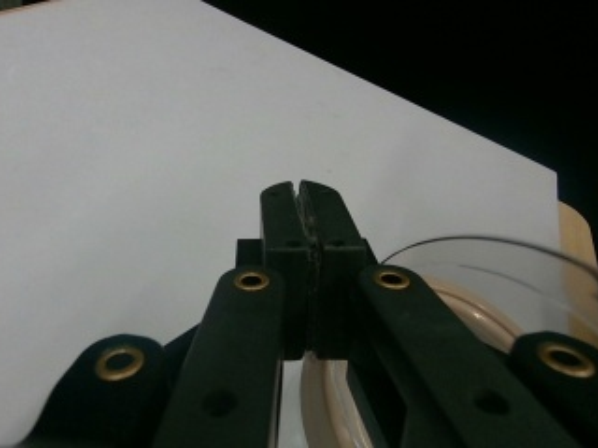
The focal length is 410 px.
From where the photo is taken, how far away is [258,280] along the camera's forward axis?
0.258 ft

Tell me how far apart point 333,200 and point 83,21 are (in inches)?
15.06

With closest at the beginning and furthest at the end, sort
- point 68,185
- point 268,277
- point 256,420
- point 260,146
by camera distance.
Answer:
point 256,420 < point 268,277 < point 68,185 < point 260,146

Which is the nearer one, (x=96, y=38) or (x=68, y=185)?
(x=68, y=185)

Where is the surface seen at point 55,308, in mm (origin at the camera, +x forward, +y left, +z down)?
(180, 114, 40)

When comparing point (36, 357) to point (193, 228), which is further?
point (193, 228)

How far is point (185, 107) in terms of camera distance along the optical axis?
323mm

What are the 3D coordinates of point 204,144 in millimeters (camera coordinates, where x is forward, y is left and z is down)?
(299, 71, -59)

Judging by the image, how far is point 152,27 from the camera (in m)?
0.400

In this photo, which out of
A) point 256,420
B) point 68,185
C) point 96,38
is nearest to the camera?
point 256,420

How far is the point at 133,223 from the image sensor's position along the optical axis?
22.8 centimetres

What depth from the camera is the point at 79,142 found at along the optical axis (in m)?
0.256

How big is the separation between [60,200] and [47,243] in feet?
0.103

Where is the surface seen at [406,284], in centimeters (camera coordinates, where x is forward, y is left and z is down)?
(7.7, -2.0, 1.1)

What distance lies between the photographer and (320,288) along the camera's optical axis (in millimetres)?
86

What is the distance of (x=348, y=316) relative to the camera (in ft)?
0.284

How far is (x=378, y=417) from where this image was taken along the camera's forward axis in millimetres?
72

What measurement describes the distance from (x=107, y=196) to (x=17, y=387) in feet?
0.378

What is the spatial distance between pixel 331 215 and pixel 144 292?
140 millimetres

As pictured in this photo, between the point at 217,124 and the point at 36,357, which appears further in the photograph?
the point at 217,124

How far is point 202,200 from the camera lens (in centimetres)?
25.9

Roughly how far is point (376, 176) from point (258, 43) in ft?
0.731

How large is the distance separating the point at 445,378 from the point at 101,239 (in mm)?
203
